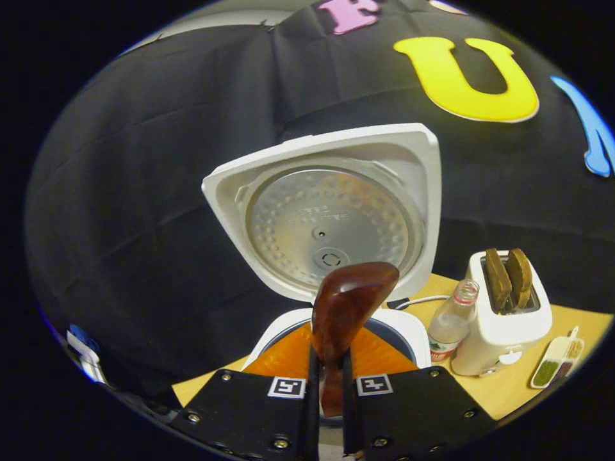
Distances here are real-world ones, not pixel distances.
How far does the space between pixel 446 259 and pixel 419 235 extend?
44.0cm

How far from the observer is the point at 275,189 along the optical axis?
17.3 cm

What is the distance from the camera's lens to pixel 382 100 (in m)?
0.41

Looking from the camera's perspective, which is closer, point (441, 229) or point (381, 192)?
point (381, 192)

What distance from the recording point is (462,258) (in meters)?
0.44

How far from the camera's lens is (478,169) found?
12.62 inches

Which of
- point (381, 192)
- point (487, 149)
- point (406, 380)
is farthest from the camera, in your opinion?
point (487, 149)

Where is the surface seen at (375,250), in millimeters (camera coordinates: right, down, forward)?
(62, 21, 181)

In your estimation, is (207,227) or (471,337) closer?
(471,337)

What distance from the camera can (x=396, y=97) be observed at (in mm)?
374

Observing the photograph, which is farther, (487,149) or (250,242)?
(487,149)

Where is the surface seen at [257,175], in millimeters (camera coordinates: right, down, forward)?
(-43, -54, 169)

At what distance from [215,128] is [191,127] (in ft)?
0.29

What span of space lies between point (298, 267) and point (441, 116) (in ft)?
1.54

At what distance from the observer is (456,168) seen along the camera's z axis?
1.182 ft

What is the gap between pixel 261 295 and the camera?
89.4 centimetres

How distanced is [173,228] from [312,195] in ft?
2.09

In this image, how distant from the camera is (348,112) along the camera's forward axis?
1.621 feet

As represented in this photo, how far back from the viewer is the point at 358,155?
0.450 feet

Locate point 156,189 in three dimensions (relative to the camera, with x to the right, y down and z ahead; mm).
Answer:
(-502, -153, 530)

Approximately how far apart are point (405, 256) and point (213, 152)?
691 millimetres

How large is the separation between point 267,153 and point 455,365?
0.42 m

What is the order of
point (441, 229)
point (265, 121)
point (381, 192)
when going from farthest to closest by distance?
1. point (265, 121)
2. point (441, 229)
3. point (381, 192)
